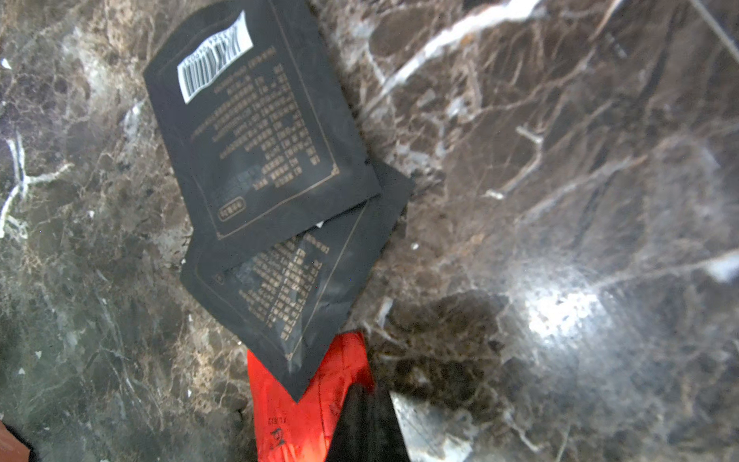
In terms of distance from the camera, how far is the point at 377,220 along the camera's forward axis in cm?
9.3

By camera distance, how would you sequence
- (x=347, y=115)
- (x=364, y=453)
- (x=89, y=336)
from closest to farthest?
(x=364, y=453) → (x=347, y=115) → (x=89, y=336)

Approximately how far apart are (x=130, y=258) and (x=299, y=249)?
104mm

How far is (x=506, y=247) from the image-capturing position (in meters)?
0.085

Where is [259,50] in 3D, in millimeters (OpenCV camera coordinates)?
(-39, -59, 95)

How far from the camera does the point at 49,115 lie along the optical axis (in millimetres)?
141

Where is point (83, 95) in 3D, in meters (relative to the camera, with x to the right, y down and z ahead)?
(-0.144, -0.064, 0.132)

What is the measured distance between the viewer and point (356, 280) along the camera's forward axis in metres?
0.096

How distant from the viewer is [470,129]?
85 millimetres

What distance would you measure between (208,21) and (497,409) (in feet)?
0.556

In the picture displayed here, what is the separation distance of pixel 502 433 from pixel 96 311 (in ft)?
0.685

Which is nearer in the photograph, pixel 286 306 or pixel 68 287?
pixel 286 306

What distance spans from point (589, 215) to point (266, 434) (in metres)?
0.130

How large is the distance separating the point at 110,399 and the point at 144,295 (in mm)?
73

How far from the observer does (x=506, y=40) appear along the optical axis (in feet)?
0.264

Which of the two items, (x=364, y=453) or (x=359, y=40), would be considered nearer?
(x=364, y=453)

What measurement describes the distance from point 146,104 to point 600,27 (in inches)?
6.74

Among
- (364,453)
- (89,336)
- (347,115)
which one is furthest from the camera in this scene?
(89,336)

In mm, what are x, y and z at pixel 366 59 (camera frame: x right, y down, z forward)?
(-1, -54, 92)

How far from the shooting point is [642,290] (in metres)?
0.076

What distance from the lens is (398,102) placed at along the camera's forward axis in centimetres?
9.0

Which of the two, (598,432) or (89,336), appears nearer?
(598,432)

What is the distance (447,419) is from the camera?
0.312 ft
